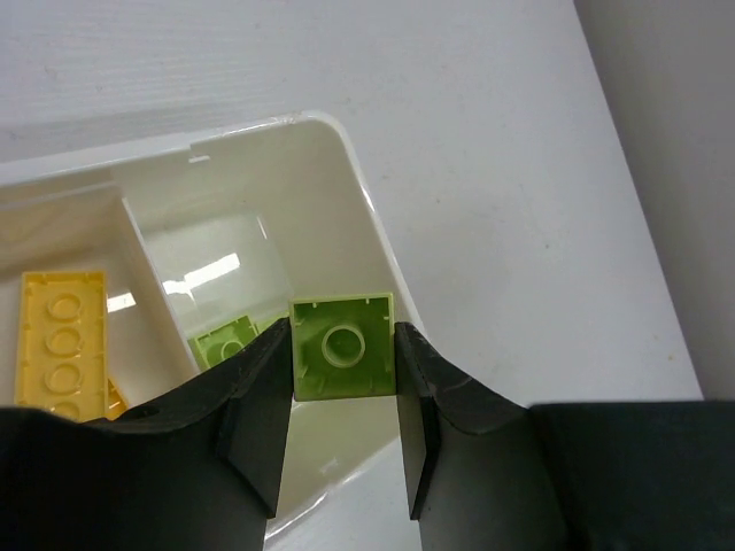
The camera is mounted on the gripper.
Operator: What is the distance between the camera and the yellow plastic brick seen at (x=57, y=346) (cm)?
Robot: 18.6 centimeters
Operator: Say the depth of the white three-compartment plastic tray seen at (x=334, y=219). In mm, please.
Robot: 210 millimeters
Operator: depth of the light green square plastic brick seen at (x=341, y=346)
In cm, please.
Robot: 14.0 centimeters
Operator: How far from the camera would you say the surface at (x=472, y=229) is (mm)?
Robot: 351 millimeters
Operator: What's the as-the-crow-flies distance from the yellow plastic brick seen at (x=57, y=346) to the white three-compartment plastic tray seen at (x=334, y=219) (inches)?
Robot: 5.1 inches
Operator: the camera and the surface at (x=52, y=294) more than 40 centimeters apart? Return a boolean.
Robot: false
